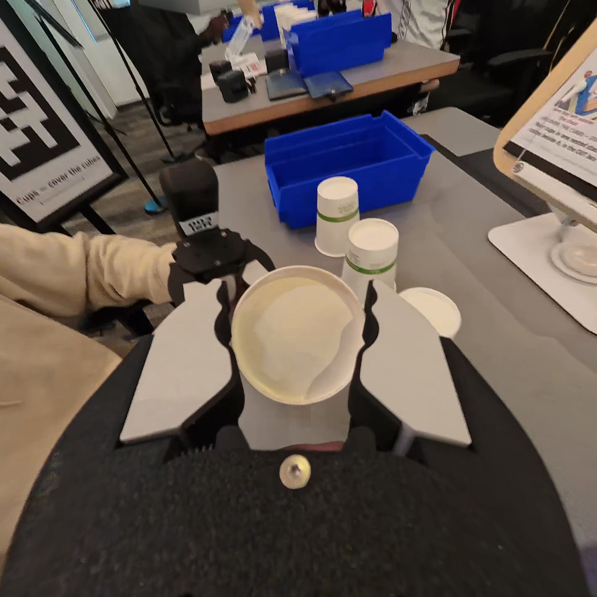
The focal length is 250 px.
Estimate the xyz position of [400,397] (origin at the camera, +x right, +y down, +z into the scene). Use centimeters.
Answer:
(2.8, 2.7, 6.8)

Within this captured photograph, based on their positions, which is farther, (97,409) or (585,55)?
(585,55)

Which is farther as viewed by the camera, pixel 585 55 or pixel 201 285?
pixel 585 55

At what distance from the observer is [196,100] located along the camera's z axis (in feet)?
5.943

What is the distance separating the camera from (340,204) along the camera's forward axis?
38.6 centimetres

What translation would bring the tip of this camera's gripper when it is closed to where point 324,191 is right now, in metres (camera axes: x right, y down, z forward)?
(0.041, -0.159, 0.253)

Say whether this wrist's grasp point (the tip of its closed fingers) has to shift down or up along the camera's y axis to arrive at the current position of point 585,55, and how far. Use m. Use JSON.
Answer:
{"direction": "up", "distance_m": 0.269}

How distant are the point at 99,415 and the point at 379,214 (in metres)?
0.538

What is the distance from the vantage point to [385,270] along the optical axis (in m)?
0.333

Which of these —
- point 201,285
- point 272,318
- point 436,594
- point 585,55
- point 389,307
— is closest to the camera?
point 436,594

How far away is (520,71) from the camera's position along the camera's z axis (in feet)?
3.570

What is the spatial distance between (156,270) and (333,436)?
1.161ft

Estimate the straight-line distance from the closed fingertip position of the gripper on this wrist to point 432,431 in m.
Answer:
0.099

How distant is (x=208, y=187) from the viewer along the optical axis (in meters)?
0.212

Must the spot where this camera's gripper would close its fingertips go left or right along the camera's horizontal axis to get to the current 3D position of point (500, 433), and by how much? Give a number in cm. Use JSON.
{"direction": "right", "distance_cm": 4.9}

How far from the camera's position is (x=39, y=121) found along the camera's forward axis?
463mm

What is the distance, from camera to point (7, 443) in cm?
27.3

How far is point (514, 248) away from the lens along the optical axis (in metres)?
0.409

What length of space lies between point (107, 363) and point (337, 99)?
83.8 centimetres

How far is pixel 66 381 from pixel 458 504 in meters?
0.465

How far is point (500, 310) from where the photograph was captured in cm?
35.4

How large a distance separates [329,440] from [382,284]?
24.1 cm

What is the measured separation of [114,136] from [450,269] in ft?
7.213

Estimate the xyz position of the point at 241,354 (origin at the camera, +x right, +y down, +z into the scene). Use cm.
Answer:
(-3.6, 3.5, 15.7)

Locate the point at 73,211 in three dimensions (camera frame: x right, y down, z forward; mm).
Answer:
(-478, -185, 533)

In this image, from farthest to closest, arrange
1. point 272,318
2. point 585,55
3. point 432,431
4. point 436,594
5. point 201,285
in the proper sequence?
point 585,55 > point 201,285 > point 272,318 > point 432,431 > point 436,594
